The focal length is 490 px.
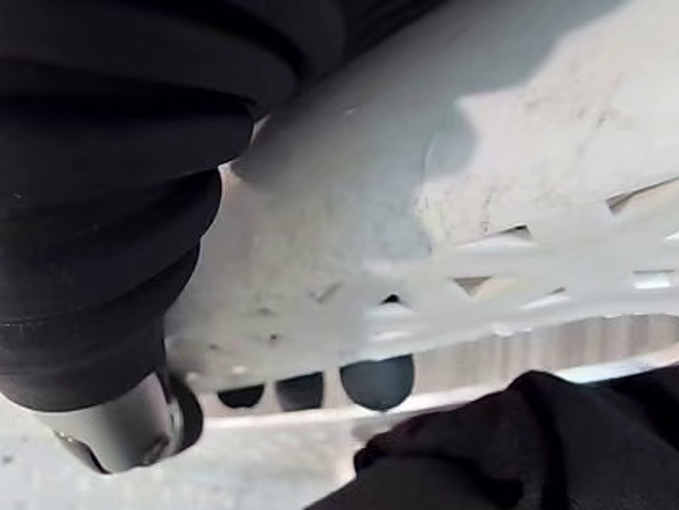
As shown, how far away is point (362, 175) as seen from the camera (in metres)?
0.073

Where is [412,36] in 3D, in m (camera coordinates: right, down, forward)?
(0.009, -0.029, 0.067)

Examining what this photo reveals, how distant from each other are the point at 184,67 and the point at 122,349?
43 mm

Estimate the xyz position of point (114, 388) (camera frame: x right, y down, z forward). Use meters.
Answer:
(-0.036, 0.021, 0.075)

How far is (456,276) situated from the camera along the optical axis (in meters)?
0.080

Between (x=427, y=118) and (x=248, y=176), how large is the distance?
3.0 cm

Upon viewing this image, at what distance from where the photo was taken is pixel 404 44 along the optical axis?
68mm

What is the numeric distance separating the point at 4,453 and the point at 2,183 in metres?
0.145

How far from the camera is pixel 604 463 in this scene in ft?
0.304

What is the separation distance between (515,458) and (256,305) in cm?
6.3

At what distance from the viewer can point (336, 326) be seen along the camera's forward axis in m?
0.093

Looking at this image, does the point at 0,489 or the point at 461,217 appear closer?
the point at 461,217

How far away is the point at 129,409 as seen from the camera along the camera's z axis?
81mm

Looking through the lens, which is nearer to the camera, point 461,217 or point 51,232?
point 51,232

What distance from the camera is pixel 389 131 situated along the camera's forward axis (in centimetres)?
7.0

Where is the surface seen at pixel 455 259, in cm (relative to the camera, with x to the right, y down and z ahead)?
(1.7, 0.1, 7.7)

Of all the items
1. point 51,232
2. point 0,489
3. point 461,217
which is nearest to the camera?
point 51,232

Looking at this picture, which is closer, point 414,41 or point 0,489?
point 414,41

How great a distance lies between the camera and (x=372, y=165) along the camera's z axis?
72 millimetres

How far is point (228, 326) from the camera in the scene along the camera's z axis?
9.5 cm

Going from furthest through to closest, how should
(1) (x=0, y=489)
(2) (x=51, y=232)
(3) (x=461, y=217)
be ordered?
1. (1) (x=0, y=489)
2. (3) (x=461, y=217)
3. (2) (x=51, y=232)

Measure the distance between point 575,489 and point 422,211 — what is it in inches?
2.40

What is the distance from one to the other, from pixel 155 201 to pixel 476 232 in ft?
0.145
